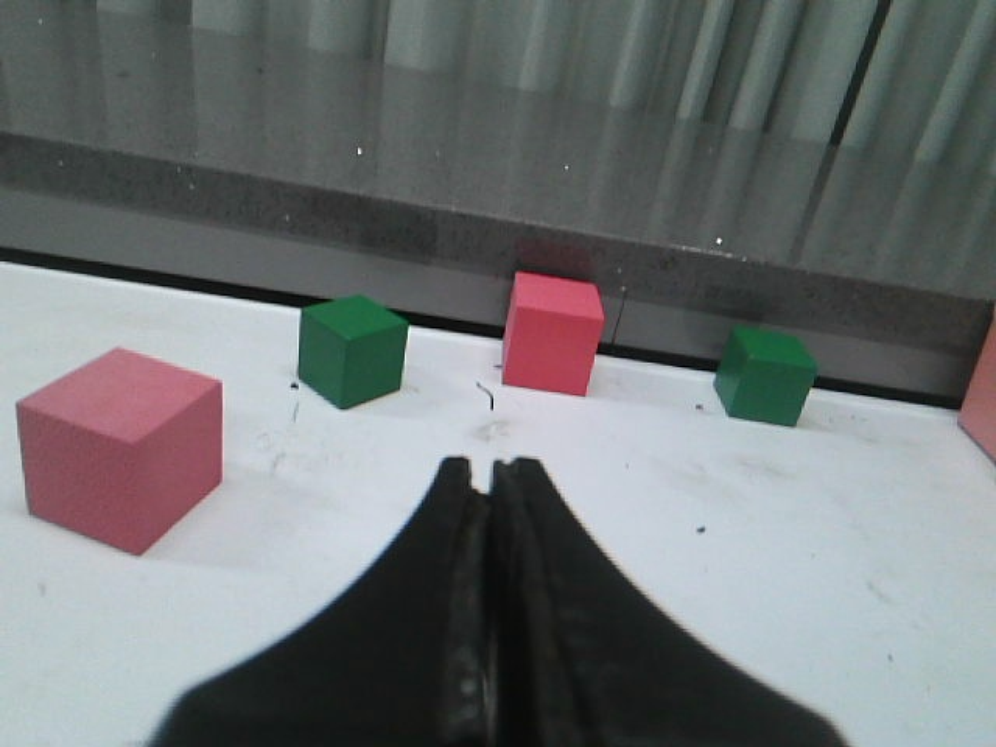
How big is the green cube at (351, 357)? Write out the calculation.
Real size ≈ 7.2 cm
Edge pixels: (350, 407), (354, 296)
Apparent size = √((354 - 350)² + (407 - 296)²) = 111 px
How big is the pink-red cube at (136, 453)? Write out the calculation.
Real size ≈ 9.4 cm
Edge pixels: (17, 414), (220, 481)
Apparent size = √((220 - 17)² + (481 - 414)²) = 214 px
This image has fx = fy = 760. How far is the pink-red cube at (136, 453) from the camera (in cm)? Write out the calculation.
Depth = focal length · real size / apparent size = 760 · 9.4 / 214 = 33.4 cm
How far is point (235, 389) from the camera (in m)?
0.465
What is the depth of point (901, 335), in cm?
57.7
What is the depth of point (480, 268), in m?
0.564
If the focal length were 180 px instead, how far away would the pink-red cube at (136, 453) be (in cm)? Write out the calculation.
Depth = focal length · real size / apparent size = 180 · 9.4 / 214 = 7.9 cm
